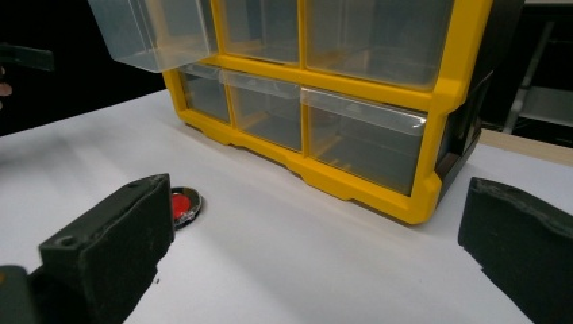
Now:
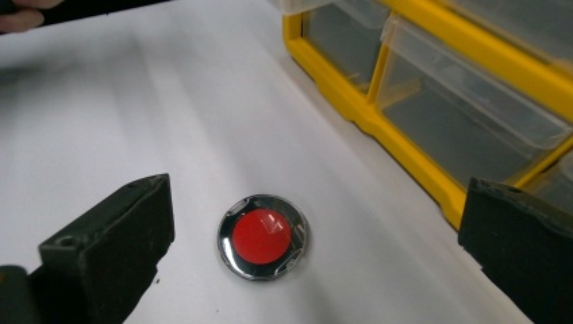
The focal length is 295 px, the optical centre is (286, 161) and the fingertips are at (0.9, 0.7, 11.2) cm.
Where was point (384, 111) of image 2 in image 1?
[245, 129]
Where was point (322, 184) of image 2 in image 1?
[213, 178]
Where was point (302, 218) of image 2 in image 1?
[198, 195]
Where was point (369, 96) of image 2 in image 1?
[232, 124]
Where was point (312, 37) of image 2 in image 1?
[196, 107]
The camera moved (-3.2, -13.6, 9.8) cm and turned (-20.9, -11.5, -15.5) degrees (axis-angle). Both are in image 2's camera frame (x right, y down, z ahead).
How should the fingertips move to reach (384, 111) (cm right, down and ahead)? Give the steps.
Same point in image 1: (245, 129)
Lens distortion: small
Corrected for the turn = (245, 129) rotated by (20.9, 11.5, 15.5) degrees = (330, 9)
Disparity in y = 9 − 111 = -102 px
Pixels from centre = 9 − 161 = -152 px
Depth = (focal length × move down − pixels from centre × move ahead) / disparity = (295 × (-13.6) − (-152) × 9.8) / (-102) = (-4012 − (-1489.6)) / (-102) = -2522.4 / (-102) = 24.7 cm
Right of the camera = (x − centre x) × depth / focal length = (384 − 286) × 24.7 / 295 = 8.2 cm
Down from the camera = (y − centre y) × depth / focal length = (111 − 161) × 24.7 / 295 = -4.2 cm
Offset = (right, down, depth) − fingertips = (8.2, -4.2, 24.7) − (0.9, 0.7, 11.2) = (7.3, -4.9, 13.5) cm
Would closing now pinch that exact spot? no
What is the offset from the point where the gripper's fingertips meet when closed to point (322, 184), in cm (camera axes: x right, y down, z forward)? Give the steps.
Same point in image 1: (213, 178)
Lens distortion: small
Corrected for the turn = (213, 178) rotated by (20.9, 11.5, 15.5) degrees = (284, 56)
Disparity in y = 56 − 184 = -128 px
Pixels from centre = 56 − 161 = -105 px
Depth = (focal length × move down − pixels from centre × move ahead) / disparity = (295 × (-13.6) − (-105) × 9.8) / (-128) = (-4012 − (-1029)) / (-128) = -2983 / (-128) = 23.3 cm
Right of the camera = (x − centre x) × depth / focal length = (322 − 286) × 23.3 / 295 = 2.8 cm
Down from the camera = (y − centre y) × depth / focal length = (184 − 161) × 23.3 / 295 = 1.8 cm
Offset = (right, down, depth) − fingertips = (2.8, 1.8, 23.3) − (0.9, 0.7, 11.2) = (1.9, 1.1, 12.1) cm
Would closing now pinch that exact spot? no
